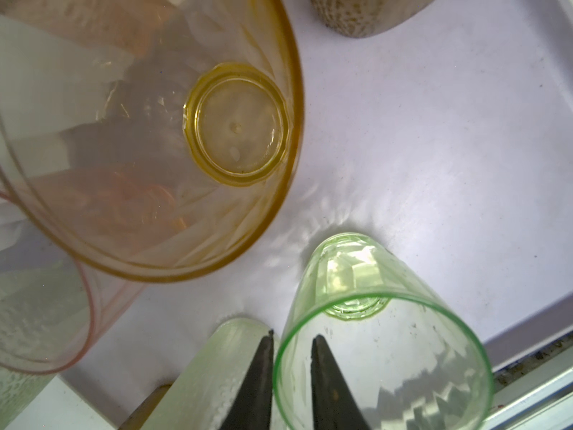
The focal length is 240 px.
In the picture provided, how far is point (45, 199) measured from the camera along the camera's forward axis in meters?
0.070

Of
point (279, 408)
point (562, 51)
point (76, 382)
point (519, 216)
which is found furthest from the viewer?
point (76, 382)

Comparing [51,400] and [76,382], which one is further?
[51,400]

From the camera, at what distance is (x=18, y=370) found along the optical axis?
104 millimetres

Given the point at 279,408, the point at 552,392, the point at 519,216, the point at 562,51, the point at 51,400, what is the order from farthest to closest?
the point at 51,400 > the point at 552,392 > the point at 519,216 > the point at 562,51 > the point at 279,408

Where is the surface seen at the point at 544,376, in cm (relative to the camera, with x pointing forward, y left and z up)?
(16.9, -18.2, -10.6)

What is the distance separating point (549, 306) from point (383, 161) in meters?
0.135

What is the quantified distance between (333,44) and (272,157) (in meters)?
0.064

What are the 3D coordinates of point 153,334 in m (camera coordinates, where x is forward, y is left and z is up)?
(0.192, 0.103, -0.086)

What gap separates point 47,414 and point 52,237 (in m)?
0.290

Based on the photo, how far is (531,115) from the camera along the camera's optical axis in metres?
0.121

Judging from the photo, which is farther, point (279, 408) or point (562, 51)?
point (562, 51)

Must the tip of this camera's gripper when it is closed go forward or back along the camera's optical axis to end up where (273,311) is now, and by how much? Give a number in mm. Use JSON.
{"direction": "forward", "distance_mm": 78}

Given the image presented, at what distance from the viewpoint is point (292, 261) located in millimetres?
162

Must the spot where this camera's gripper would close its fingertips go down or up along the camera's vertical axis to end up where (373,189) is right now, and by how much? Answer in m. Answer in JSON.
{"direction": "up", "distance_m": 0.063}

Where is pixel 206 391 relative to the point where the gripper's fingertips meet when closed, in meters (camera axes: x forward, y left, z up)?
(0.024, 0.040, -0.031)

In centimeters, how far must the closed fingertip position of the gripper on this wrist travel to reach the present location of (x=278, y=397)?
1.5

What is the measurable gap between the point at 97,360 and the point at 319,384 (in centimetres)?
22.4

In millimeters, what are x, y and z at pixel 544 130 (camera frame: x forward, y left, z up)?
(122, -135, 41)

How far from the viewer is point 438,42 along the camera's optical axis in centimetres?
11.8

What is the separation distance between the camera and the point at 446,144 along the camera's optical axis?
13.0 cm

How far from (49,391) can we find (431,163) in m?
0.359

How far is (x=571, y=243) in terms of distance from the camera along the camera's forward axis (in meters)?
0.135

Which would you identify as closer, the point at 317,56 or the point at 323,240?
the point at 317,56

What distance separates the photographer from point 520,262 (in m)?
0.142

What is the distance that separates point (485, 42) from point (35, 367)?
24.7 cm

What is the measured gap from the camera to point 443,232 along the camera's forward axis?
143 mm
